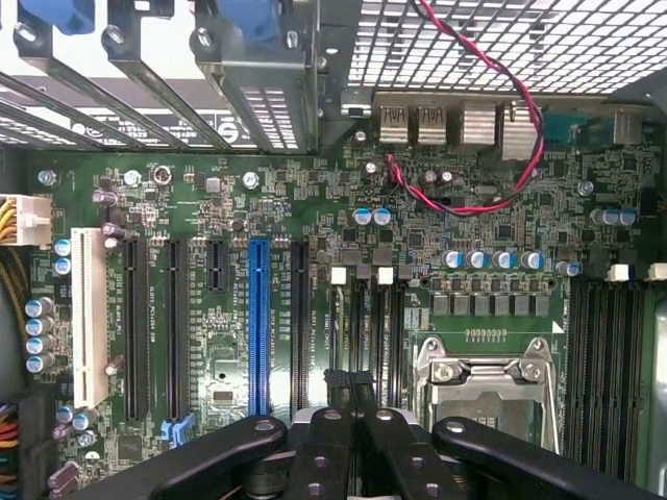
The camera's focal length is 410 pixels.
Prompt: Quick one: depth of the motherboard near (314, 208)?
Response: About 20.7 cm

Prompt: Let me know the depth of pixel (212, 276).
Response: About 19.7 cm

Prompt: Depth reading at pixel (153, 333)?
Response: About 20.7 cm

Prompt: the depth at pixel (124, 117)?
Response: About 14.7 cm

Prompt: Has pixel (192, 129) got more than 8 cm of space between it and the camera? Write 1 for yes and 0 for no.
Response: 1

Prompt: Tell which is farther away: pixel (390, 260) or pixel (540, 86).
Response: Pixel (390, 260)

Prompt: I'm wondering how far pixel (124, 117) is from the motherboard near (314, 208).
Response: About 9.3 cm

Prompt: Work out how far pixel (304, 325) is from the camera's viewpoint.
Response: About 20.7 cm

